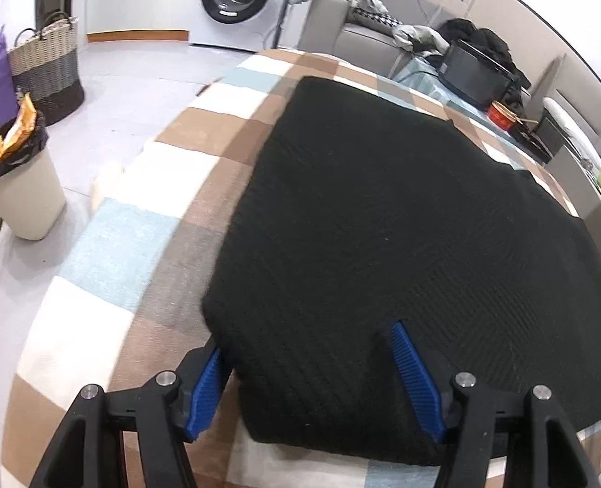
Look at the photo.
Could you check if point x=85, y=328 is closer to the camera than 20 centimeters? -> yep
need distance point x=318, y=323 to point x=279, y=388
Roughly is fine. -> about 4 centimeters
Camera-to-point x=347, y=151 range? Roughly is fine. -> about 24 centimeters
